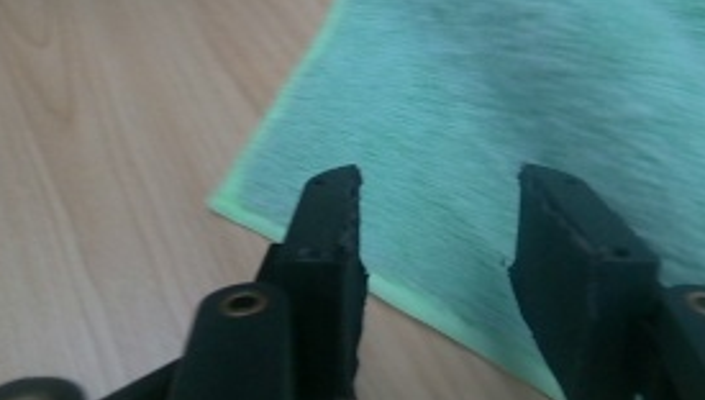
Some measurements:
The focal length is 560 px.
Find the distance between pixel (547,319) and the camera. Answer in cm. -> About 9cm.
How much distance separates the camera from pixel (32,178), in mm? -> About 190mm.
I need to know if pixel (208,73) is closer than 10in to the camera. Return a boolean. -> True
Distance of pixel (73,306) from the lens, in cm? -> About 17cm.
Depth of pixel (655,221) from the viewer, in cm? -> About 13cm.
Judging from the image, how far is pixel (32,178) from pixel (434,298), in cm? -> About 14cm.
